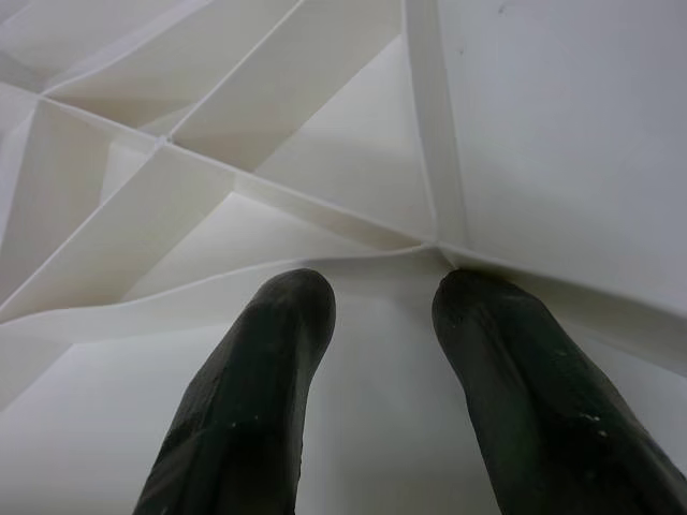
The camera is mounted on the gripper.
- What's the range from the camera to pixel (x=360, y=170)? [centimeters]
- 13.7 centimeters.
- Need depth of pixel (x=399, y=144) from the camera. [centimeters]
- 13.5 centimeters.
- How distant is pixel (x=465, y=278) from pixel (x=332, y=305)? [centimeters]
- 3.0 centimeters.
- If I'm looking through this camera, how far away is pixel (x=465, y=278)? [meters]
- 0.087 meters.
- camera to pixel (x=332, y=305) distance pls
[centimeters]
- 9.9 centimeters.
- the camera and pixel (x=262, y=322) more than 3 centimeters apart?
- Yes.
